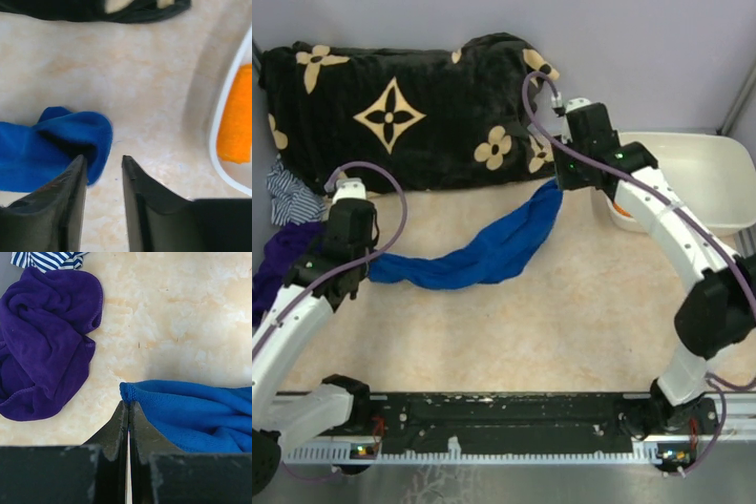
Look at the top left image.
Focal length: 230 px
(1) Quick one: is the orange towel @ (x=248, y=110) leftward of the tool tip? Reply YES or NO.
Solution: NO
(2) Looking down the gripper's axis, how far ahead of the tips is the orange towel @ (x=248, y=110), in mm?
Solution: Approximately 122 mm.
